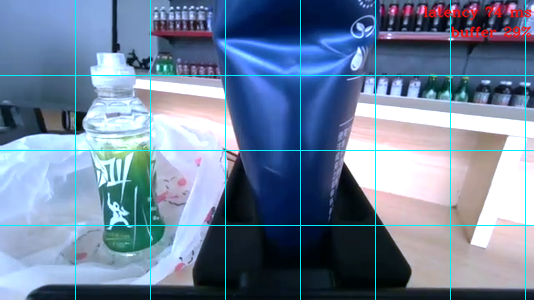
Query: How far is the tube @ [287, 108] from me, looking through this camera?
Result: Maybe 5.4 centimeters.
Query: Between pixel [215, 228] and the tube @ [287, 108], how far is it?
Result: Roughly 4.2 centimeters in a straight line.
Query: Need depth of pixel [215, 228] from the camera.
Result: Pixel [215, 228] sits about 7.7 centimeters away.
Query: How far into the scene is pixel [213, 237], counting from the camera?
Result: About 7.4 centimeters.
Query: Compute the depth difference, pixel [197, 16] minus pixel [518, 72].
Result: Roughly 49.8 centimeters farther from the camera.
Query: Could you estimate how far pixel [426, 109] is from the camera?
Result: Roughly 40.4 centimeters from the viewpoint.
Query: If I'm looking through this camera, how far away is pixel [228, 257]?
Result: It's 6.8 centimeters away.
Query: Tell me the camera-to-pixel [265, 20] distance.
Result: 4.9 centimeters, roughly.
